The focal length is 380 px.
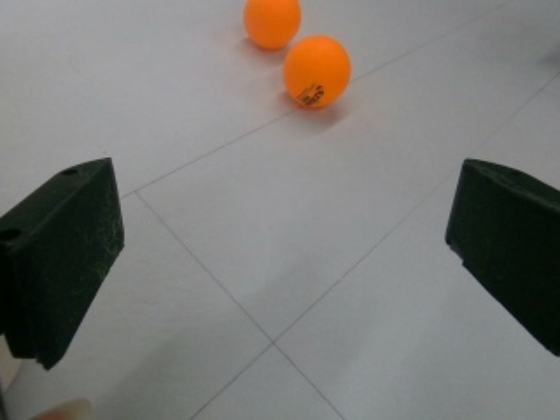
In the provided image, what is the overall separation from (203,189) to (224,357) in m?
0.079

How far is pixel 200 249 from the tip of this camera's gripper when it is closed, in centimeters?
6.4

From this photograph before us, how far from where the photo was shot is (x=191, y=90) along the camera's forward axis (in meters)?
0.227

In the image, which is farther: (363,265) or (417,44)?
(417,44)

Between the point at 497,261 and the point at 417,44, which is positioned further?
the point at 417,44

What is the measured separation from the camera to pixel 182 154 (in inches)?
7.54

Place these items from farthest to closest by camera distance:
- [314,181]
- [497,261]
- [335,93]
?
1. [335,93]
2. [314,181]
3. [497,261]

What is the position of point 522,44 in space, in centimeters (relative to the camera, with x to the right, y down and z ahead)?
(22.4, -15.3, 36.1)

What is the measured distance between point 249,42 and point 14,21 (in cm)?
15.8

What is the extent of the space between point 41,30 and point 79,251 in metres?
0.240

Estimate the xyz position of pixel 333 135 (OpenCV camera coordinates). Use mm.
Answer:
(31, -44, 224)

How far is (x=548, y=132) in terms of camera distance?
27.1 cm

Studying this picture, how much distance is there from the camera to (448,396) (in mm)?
140

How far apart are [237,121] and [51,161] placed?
0.098m

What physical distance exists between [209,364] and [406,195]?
0.132 metres

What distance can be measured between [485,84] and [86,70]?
28.4cm

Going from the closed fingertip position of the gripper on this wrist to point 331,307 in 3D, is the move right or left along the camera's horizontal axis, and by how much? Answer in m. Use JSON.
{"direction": "right", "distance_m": 0.022}

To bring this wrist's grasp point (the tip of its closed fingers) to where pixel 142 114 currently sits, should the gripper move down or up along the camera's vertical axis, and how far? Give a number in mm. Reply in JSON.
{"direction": "up", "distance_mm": 48}

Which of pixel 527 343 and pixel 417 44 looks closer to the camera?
pixel 527 343

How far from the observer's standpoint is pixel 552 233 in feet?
0.231

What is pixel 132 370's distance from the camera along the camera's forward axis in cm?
12.5

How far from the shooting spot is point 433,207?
20.1 centimetres

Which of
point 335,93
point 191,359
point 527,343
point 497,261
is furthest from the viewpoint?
point 335,93

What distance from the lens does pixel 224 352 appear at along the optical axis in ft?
0.441

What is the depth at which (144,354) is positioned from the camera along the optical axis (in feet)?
0.422

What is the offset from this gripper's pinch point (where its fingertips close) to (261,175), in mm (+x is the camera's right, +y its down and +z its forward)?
(-9, -13, 84)

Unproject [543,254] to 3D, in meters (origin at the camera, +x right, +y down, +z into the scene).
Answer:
(0.049, 0.008, 0.072)
